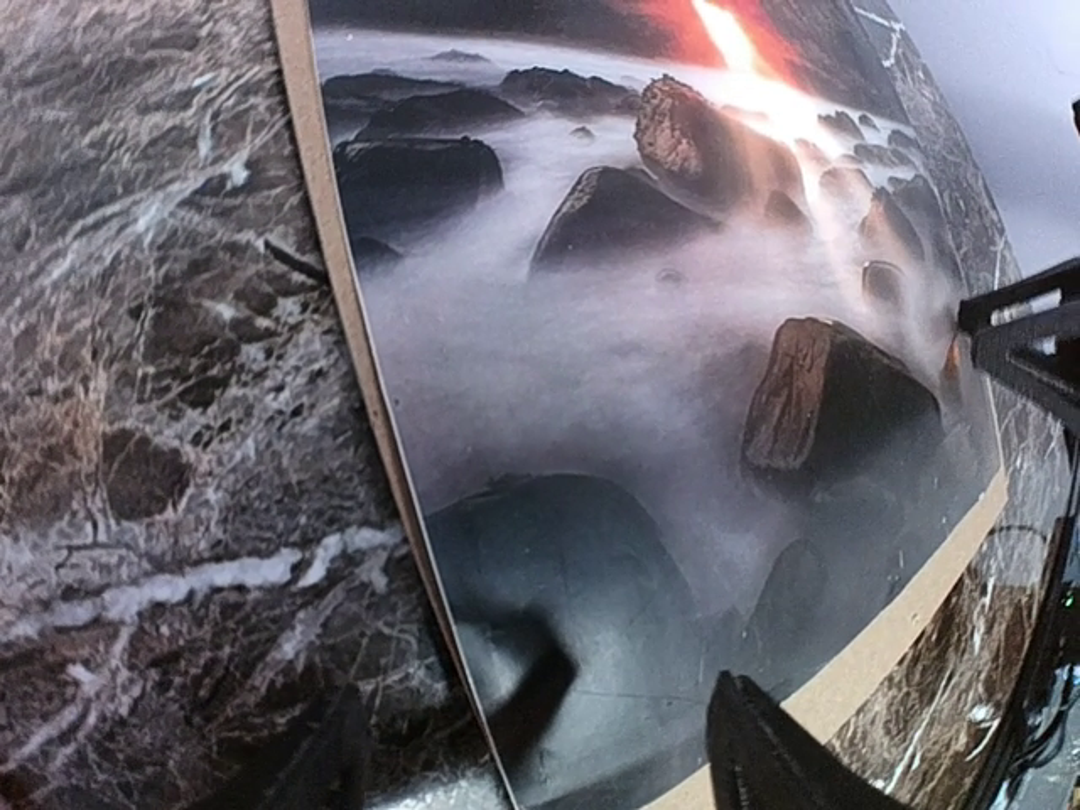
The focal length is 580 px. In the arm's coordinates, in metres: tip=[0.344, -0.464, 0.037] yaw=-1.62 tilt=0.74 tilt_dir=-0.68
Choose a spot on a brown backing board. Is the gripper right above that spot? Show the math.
Brown backing board: at (849, 679)
Going straight down, the gripper lands at: (496, 687)
Gap right in the picture: about 0.129 m
Gap up in the picture: about -0.029 m
Picture right, in the arm's axes = (cos(yaw), sin(yaw)) = (cos(-1.62), sin(-1.62)) = (-0.049, -0.999)
Picture up, in the arm's axes = (-sin(yaw), cos(yaw)) = (0.999, -0.049)
Move = gap right * picture right + gap up * picture up = 0.129 * (-0.049, -0.999) + (-0.029) * (0.999, -0.049) = (-0.035, -0.127) m
Target = tip + move = (0.344, -0.464) + (-0.035, -0.127) = (0.309, -0.591) m
Length of the move = sqrt((-0.035)^2 + (-0.127)^2) = 0.132 m
Lined up (within 0.02 m)? 0.132 >= 0.02, so no
